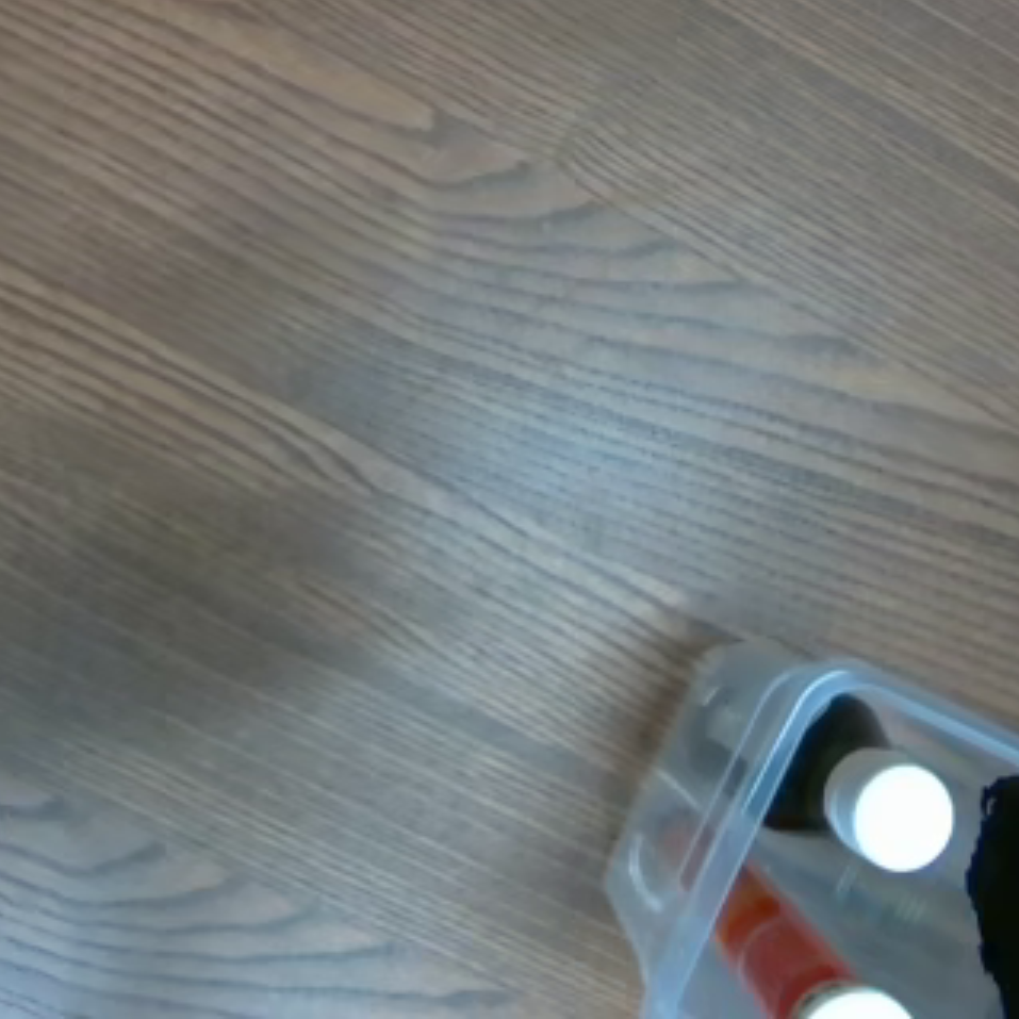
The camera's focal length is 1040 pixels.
> If the arm reached for the image centre instead of the white cap seen at column 889, row 800, which way would it need to shift to reach the white cap seen at column 889, row 800, left or right?
Right
> From the point of view of a person staring straight into this camera, is the white cap seen at column 889, row 800 toward their right or left?
Left
